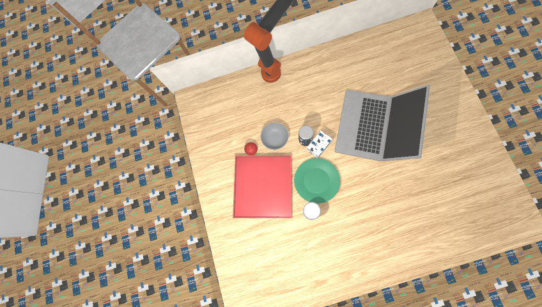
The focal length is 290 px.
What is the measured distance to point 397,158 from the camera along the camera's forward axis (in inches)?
48.61

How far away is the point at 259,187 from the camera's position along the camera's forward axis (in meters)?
1.347

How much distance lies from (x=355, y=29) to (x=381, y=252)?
3.564 feet

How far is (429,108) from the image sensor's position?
1360 mm

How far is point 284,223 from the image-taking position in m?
1.302

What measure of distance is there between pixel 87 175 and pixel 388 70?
7.289 feet

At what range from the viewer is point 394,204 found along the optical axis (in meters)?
1.276

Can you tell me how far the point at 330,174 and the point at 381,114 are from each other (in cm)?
38.0

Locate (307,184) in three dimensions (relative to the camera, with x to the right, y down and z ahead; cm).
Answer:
(17.0, 14.4, 132.8)

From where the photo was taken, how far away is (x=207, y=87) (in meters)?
1.495

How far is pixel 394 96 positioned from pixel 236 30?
1533 millimetres

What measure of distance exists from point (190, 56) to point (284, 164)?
0.656 meters

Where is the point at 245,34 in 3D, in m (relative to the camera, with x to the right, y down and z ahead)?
(-0.102, -0.468, 1.125)

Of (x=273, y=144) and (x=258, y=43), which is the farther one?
(x=273, y=144)

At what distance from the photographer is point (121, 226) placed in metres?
2.090

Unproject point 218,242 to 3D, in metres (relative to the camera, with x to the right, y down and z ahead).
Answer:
(-0.241, 0.408, 1.310)

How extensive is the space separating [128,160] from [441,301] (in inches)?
93.28

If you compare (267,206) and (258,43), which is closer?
(258,43)

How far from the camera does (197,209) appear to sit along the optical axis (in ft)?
6.776

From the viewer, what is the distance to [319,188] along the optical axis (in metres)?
1.318
